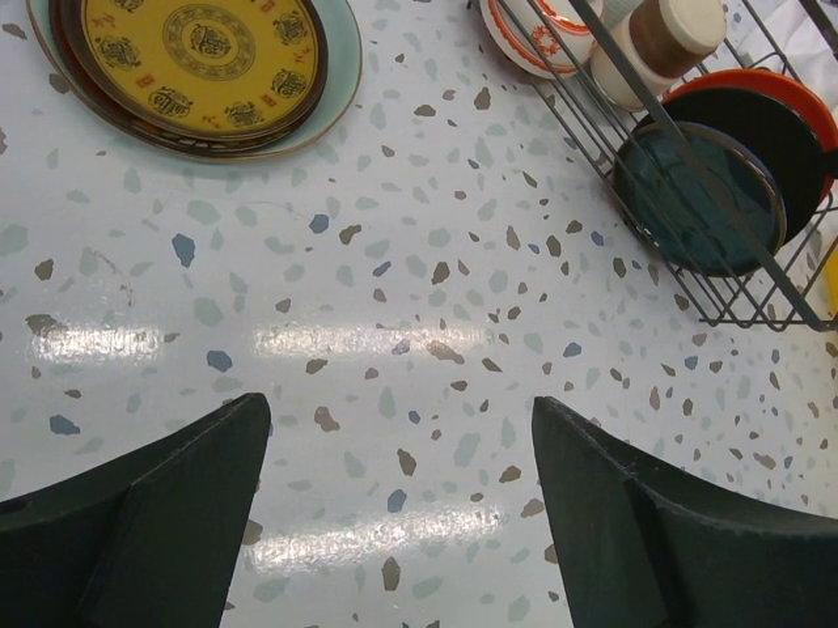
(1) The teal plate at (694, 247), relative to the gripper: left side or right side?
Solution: Confirmed: right.
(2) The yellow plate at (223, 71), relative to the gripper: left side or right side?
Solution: Confirmed: left.
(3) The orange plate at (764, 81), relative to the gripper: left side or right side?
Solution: Confirmed: right.
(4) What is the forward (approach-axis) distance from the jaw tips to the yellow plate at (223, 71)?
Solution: About 0.256 m, forward only.
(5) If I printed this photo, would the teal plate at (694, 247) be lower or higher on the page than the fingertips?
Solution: In the photo, the teal plate at (694, 247) appears higher than the fingertips.
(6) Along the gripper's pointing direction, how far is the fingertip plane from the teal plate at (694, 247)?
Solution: Around 0.235 m forward.
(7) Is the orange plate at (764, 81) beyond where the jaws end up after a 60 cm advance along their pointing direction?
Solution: no
